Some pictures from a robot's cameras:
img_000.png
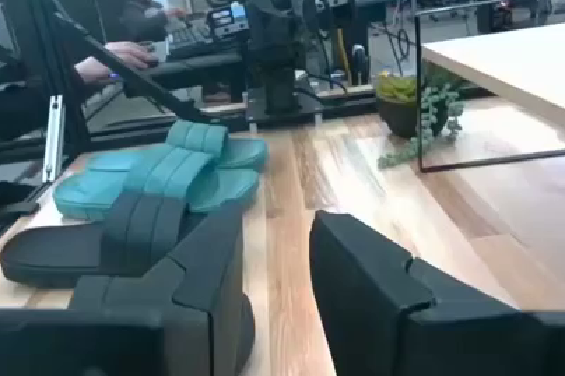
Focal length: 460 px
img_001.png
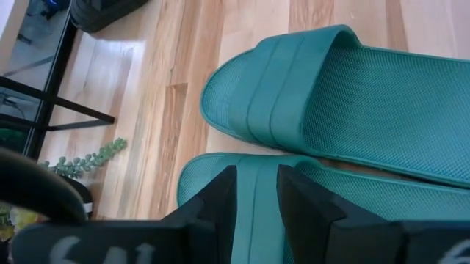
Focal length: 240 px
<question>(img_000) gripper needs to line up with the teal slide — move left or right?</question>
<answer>left</answer>
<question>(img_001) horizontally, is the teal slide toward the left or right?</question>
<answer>right</answer>
